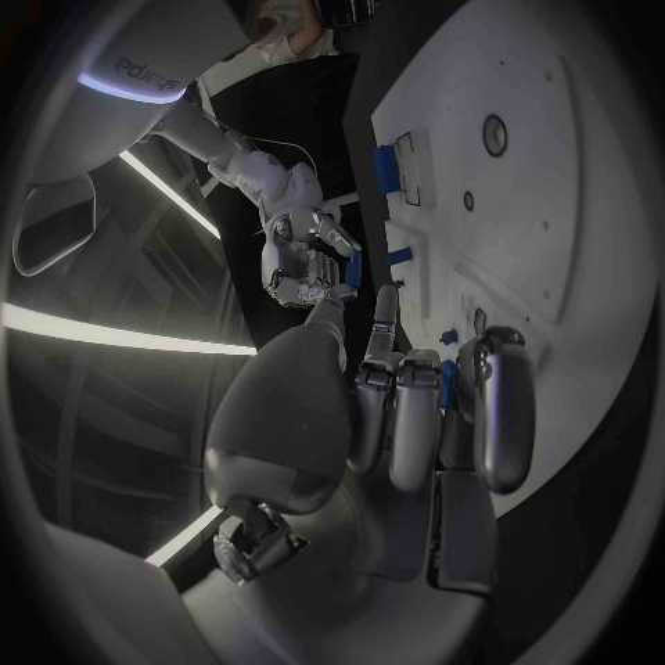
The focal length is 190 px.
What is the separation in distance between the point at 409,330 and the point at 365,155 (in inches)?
13.98

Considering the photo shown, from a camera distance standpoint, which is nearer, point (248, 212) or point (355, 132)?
point (355, 132)

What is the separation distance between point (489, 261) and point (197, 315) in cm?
235.2

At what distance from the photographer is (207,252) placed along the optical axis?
1952 mm

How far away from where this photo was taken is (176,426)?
1348 mm

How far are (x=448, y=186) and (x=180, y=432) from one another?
2249 mm

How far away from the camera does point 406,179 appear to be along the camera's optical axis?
7.23 inches

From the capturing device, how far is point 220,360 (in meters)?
2.072

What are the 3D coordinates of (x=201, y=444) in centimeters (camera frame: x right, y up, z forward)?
(-136.8, -91.0, 148.1)

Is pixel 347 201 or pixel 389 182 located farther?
pixel 347 201

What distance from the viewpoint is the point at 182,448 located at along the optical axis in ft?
4.401

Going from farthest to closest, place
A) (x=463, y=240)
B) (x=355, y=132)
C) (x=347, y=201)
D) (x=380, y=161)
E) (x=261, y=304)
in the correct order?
(x=261, y=304) → (x=347, y=201) → (x=355, y=132) → (x=380, y=161) → (x=463, y=240)

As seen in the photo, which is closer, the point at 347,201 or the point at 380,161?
the point at 380,161

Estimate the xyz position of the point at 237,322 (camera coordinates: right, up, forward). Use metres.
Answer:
(-1.346, 0.116, 2.350)

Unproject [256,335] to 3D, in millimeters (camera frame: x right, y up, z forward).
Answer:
(-623, -21, 1399)

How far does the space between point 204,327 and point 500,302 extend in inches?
93.57

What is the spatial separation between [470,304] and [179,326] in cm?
223.0

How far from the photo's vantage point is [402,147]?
0.523 ft

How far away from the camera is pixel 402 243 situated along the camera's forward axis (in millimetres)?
275

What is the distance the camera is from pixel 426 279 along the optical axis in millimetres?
241

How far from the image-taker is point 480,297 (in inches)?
5.05

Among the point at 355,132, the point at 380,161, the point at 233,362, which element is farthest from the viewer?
the point at 233,362

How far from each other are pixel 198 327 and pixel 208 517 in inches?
60.57
